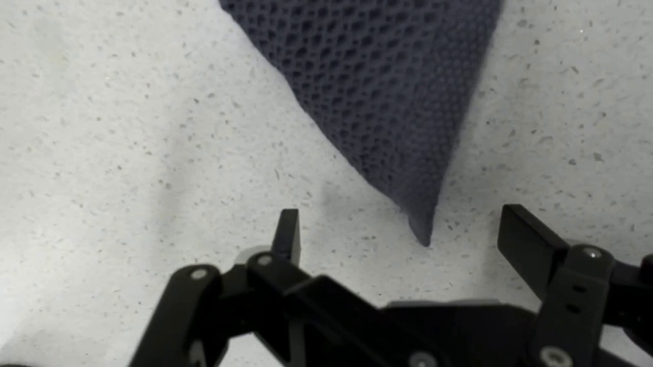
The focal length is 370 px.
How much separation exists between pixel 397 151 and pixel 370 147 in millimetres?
11

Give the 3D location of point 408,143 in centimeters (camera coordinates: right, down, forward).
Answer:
(3.1, -1.4, 14.6)

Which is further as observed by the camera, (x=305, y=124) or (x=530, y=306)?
(x=530, y=306)

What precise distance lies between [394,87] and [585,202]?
10.3cm

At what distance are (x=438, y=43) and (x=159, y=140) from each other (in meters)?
0.135

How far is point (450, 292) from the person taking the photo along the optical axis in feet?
0.662

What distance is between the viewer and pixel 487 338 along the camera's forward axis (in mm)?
80

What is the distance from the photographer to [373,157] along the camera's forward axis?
15.4 centimetres

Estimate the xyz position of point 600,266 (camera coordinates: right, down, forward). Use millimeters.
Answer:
(76, 25, 104)

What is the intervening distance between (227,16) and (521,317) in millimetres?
144

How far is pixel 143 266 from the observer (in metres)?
0.228

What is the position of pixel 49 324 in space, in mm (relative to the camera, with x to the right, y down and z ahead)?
(-206, 107, 273)

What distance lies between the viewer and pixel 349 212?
7.34 inches

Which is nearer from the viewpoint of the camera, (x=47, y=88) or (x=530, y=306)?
(x=47, y=88)

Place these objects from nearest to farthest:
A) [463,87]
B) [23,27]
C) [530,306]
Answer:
1. [463,87]
2. [23,27]
3. [530,306]

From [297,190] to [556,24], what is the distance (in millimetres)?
126

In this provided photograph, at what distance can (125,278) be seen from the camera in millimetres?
236

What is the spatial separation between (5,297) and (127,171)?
0.552ft

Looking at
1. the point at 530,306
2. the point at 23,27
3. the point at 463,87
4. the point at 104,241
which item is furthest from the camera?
the point at 104,241

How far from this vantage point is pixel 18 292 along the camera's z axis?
26.0 cm

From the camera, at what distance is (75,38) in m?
0.163

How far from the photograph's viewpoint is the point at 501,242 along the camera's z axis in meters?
0.159
